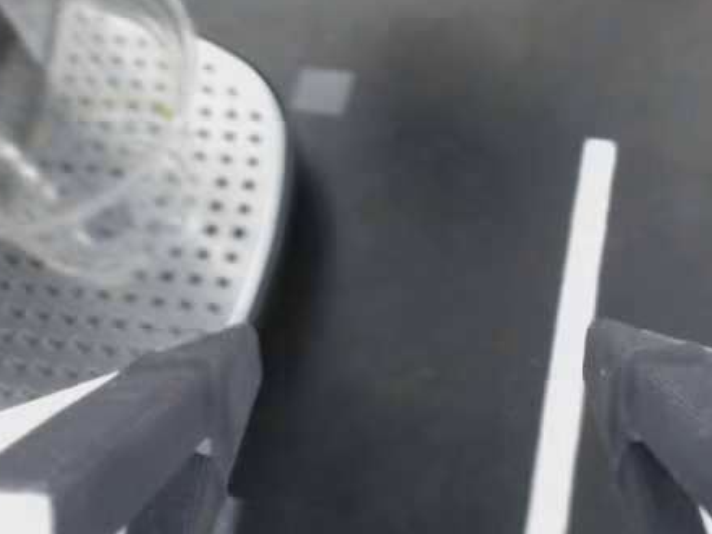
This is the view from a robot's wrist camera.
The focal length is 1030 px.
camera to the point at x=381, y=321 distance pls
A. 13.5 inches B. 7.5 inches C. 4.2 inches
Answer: A
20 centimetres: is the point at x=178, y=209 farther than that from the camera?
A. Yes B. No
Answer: A
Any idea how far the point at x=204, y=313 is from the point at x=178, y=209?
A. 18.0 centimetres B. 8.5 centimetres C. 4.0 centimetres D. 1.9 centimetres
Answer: C
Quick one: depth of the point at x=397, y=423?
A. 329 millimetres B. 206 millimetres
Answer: A
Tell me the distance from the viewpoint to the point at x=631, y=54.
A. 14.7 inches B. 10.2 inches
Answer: A
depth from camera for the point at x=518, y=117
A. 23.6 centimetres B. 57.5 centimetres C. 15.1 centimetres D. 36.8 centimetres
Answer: D
